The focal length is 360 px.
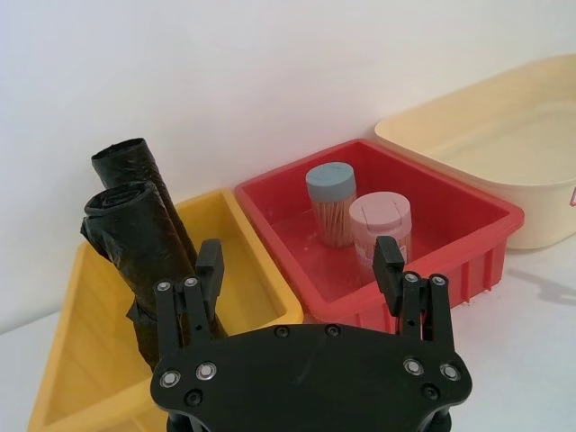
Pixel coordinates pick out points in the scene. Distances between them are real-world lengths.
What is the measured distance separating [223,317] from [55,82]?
27.1cm

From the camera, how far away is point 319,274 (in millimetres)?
375

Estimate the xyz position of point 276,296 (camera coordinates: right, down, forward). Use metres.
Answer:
(-0.008, 0.062, 0.276)

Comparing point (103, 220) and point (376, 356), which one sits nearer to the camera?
point (376, 356)

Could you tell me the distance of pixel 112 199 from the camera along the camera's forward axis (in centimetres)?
24.1

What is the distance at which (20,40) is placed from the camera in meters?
0.300

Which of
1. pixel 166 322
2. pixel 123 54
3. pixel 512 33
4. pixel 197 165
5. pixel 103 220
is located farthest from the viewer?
pixel 512 33

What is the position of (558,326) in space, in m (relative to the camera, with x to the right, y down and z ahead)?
(0.216, 0.086, 0.279)

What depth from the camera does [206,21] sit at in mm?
352

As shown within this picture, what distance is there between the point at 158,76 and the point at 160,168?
10.0cm

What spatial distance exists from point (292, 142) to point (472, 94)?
31.2 cm

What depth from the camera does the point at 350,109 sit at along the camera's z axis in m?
0.462

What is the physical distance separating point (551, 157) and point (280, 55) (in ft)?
1.350

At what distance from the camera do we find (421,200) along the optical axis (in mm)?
392

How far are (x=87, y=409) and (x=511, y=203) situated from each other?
34.8 centimetres

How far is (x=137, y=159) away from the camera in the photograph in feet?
1.039

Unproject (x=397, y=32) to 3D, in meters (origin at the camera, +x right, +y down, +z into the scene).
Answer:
(0.141, -0.236, 0.450)

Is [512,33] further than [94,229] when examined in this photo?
Yes

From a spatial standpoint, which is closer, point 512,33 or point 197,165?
point 197,165

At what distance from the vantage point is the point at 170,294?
0.489 ft

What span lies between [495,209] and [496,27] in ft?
1.148

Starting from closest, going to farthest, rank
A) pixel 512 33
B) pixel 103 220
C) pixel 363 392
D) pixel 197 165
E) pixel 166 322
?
pixel 363 392 < pixel 166 322 < pixel 103 220 < pixel 197 165 < pixel 512 33

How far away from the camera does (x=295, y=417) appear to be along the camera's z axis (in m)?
0.093
